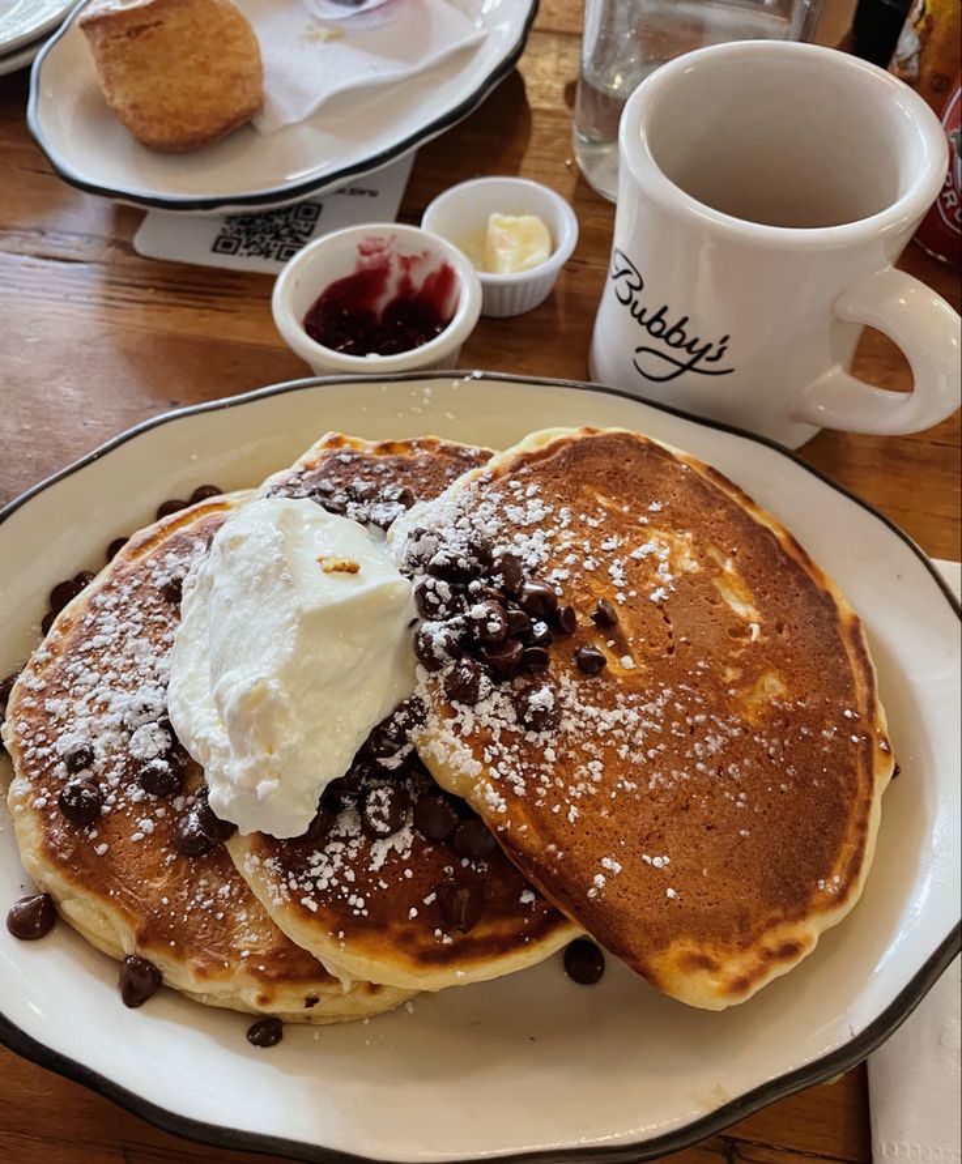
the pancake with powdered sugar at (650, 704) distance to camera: 34 cm.
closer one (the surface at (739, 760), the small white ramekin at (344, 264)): The surface at (739, 760).
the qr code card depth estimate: 49 cm.
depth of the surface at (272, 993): 33 cm.
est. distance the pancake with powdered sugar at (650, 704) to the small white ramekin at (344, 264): 18 cm.
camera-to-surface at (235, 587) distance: 34 cm.
